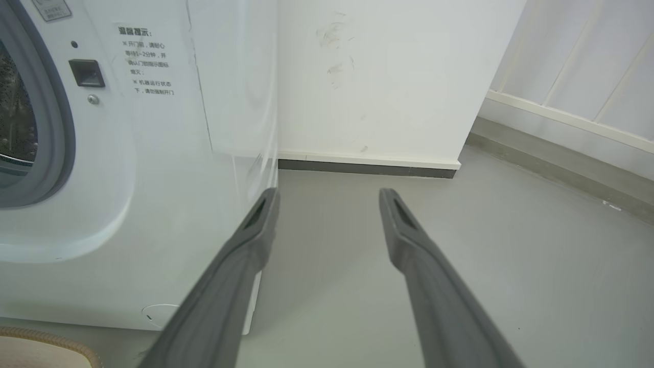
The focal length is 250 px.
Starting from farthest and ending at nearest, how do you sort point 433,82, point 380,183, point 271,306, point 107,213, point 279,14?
point 380,183 → point 433,82 → point 279,14 → point 271,306 → point 107,213

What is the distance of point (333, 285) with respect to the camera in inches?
23.39

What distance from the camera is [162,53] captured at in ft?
0.595

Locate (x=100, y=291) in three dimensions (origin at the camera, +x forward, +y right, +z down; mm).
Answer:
(367, -340, 168)

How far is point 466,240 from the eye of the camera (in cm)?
74.0

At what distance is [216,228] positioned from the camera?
29.1 cm

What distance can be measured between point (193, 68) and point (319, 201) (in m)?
0.667

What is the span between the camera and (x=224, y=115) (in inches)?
10.35

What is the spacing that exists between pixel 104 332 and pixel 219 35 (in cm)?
58.1

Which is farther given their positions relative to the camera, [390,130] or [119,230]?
[390,130]

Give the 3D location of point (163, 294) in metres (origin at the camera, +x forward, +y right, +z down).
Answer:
(0.374, -0.245, 0.173)

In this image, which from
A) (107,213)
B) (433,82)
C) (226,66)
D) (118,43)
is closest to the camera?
(118,43)

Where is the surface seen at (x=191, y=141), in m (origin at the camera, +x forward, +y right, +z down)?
(0.224, -0.120, -0.035)

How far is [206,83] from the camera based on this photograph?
212 mm

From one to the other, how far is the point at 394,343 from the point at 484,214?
0.567 m

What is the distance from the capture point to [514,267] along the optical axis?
0.674 m

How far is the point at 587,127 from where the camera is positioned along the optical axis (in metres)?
1.132

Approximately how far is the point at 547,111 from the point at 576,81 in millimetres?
168

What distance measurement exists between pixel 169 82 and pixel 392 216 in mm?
198

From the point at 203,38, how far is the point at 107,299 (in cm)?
43.0

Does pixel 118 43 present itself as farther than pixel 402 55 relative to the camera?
No

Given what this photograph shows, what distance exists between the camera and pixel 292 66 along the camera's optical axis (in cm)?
76.2

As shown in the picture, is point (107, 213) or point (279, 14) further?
point (279, 14)
